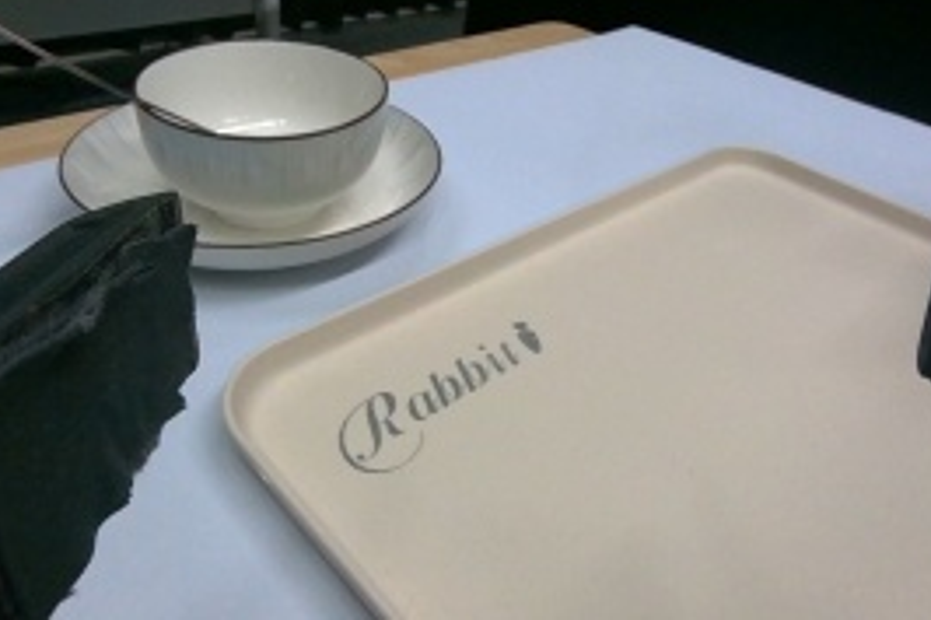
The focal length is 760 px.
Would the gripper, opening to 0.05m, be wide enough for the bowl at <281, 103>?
No.
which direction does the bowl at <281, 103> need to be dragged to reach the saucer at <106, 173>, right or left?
Left.
